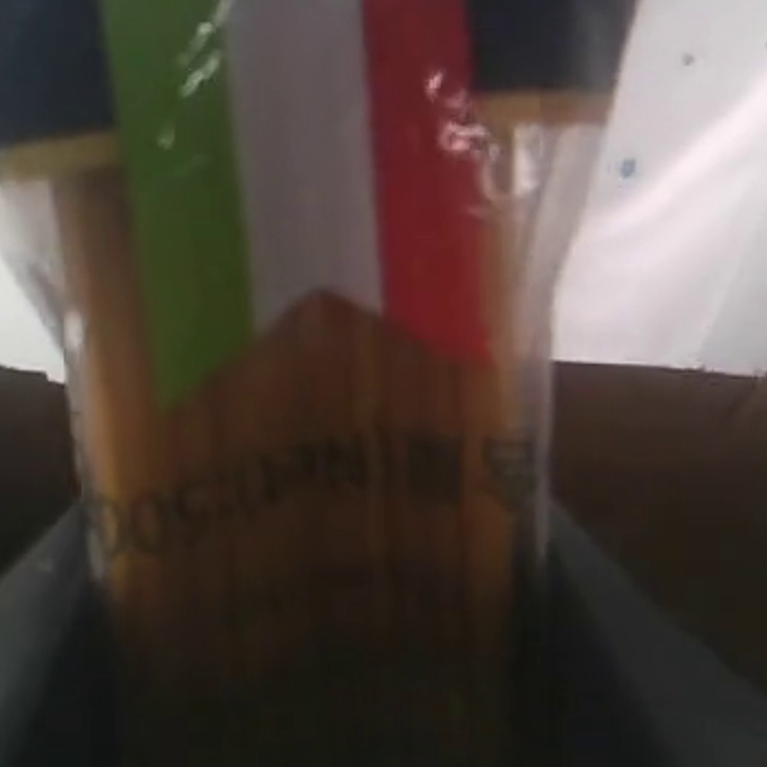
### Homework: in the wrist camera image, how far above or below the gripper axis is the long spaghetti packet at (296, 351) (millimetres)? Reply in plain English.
The vertical component of the long spaghetti packet at (296, 351)'s offset from the gripper axis, in the wrist image, is 37 millimeters up.

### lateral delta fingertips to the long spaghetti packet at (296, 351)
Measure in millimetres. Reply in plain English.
I need to move sideways to line up with the long spaghetti packet at (296, 351), and the move is 2 millimeters left.

